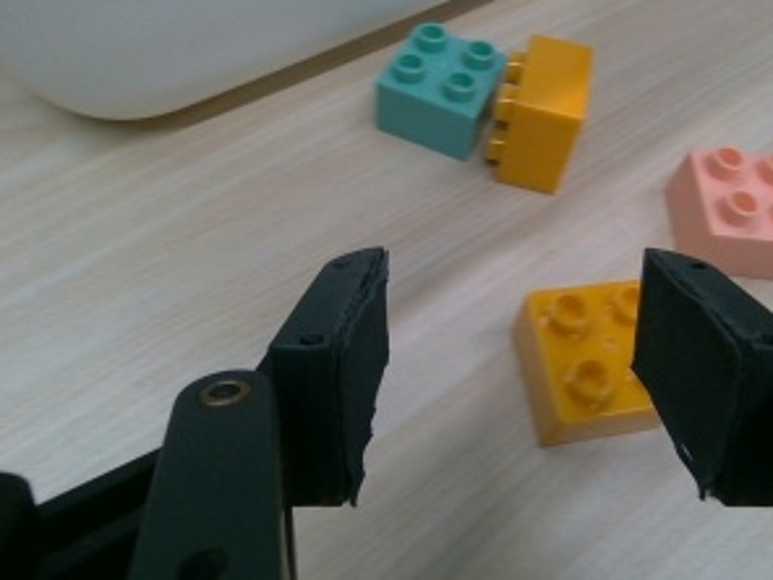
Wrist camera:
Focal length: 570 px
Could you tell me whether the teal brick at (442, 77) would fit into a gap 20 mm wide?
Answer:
no
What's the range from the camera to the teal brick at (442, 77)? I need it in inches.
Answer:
It's roughly 6.6 in from the lens.
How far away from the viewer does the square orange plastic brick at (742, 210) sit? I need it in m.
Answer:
0.154 m, roughly.
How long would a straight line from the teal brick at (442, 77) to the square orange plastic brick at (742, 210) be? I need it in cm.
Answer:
9.3 cm or so.
